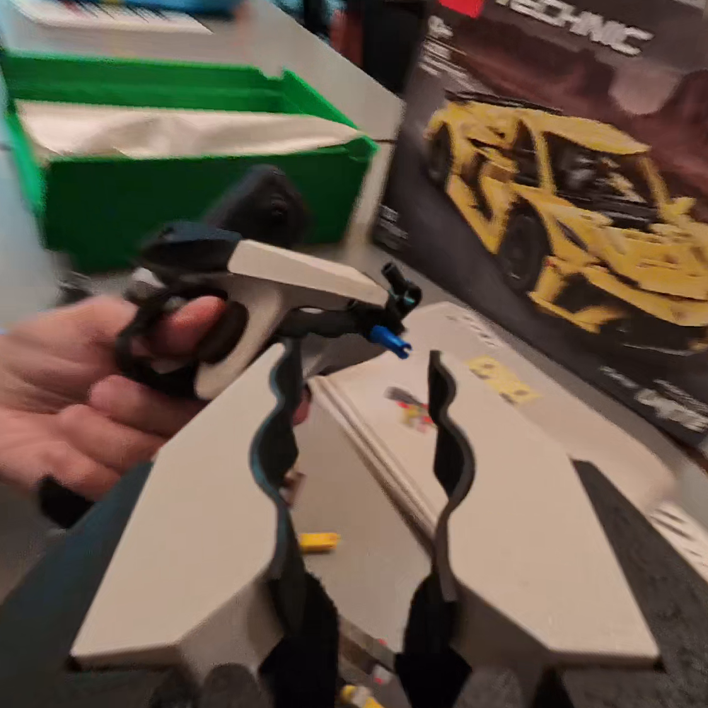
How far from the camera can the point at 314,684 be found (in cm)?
22.5

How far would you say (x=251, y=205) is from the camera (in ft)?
0.94

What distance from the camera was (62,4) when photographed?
961mm

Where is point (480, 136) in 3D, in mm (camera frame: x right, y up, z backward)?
(109, 182, -453)

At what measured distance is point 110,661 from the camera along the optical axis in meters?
0.06

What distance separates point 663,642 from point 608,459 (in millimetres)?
356

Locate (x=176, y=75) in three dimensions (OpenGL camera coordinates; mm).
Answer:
(-184, 284, -571)

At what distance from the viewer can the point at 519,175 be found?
1.449 feet

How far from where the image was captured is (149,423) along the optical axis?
206 mm

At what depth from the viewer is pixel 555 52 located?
0.39 meters

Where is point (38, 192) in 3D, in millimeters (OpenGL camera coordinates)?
(-252, 126, -433)

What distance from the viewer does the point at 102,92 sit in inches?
21.51

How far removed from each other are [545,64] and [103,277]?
1.283ft

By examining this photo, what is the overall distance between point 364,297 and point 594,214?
12.88 inches

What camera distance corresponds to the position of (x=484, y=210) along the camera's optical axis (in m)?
0.47
